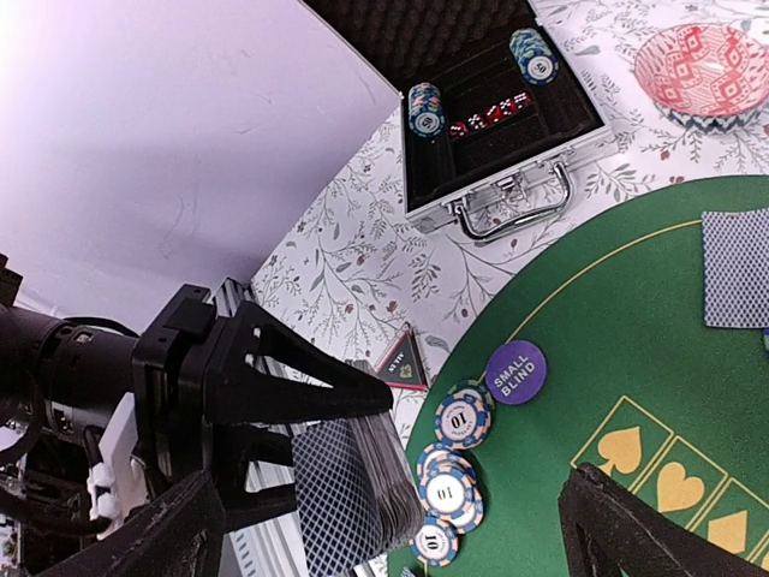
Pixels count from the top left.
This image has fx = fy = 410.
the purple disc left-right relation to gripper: right
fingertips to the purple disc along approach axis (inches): 6.3
